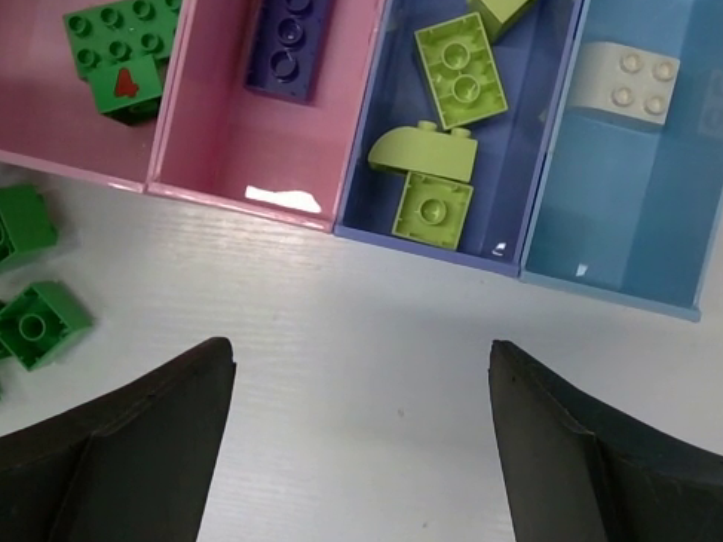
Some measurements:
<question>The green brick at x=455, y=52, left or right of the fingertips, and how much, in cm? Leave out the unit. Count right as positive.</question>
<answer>4.0</answer>
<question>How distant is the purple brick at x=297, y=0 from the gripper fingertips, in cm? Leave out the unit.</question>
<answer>20.4</answer>
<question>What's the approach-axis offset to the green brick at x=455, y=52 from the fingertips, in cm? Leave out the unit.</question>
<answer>18.1</answer>
